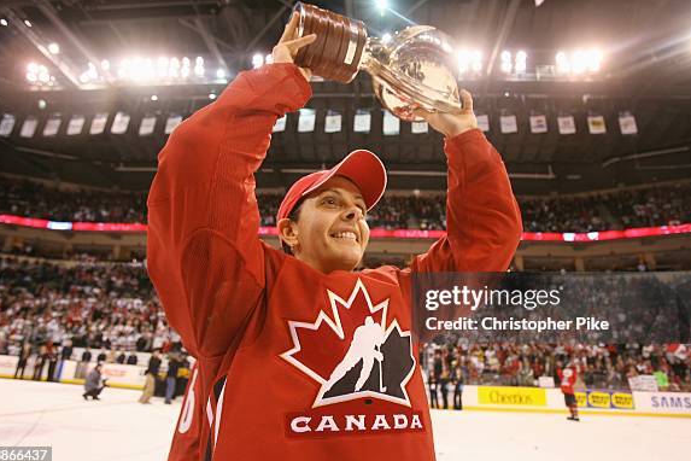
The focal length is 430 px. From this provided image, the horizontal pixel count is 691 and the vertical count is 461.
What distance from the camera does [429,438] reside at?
103cm

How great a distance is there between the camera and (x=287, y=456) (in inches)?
33.5

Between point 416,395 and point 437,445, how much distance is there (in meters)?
4.74

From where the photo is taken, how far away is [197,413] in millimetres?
1137

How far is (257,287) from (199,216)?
22cm

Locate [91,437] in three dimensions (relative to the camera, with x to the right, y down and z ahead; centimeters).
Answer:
(-268, 218, 456)

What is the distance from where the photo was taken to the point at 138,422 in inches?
231

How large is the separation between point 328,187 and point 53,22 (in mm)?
13682

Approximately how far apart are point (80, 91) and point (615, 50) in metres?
17.6

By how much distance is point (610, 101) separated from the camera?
15.0m

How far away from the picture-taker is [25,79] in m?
15.0

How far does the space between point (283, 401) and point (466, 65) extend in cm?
1393

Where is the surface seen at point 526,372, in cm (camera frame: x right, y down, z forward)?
(382, 299, 916)

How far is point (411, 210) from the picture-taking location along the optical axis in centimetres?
2076

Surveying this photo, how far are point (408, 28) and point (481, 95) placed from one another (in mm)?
13585

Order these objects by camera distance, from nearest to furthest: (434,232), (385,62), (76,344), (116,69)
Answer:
(385,62), (76,344), (116,69), (434,232)

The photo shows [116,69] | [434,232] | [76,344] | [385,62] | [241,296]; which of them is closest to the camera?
[241,296]

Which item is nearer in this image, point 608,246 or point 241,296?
point 241,296

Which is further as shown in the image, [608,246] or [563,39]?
[608,246]

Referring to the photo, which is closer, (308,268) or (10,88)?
(308,268)

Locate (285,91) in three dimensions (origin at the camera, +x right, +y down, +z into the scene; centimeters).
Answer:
(-14, -33, 102)

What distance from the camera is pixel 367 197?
1421 mm

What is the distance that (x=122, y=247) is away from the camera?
849 inches
